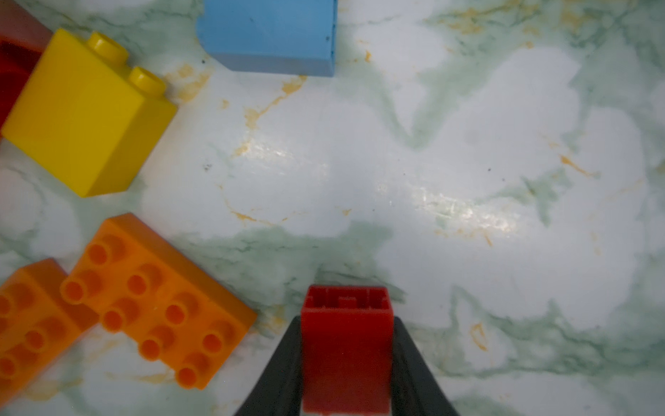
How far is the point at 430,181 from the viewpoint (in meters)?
0.09

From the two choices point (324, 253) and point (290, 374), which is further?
point (324, 253)

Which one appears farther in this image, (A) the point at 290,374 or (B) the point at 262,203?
(B) the point at 262,203

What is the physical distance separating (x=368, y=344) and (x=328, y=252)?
1.28 inches

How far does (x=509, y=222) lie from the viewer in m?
0.09

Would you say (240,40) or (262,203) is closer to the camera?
(240,40)

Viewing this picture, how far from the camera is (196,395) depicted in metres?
0.11

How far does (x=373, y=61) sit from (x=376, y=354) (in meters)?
0.10

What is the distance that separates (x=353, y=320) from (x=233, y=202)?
0.06 meters

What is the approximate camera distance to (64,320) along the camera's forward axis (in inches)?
3.78

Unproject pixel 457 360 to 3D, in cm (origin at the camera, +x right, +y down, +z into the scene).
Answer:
(5.1, 5.8, 10.0)

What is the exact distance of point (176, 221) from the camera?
9.6cm

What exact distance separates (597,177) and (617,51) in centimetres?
4.1

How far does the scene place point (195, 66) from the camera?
3.35 inches

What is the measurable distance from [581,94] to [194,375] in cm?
16.9

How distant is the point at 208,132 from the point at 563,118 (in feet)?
0.42

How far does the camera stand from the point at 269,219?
0.09m

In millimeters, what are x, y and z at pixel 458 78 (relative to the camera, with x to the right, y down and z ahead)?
(44, -43, 80)

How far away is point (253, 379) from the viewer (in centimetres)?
10.6

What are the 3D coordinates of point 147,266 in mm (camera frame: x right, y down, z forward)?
(-64, 19, 88)

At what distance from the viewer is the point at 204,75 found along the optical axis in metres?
0.09
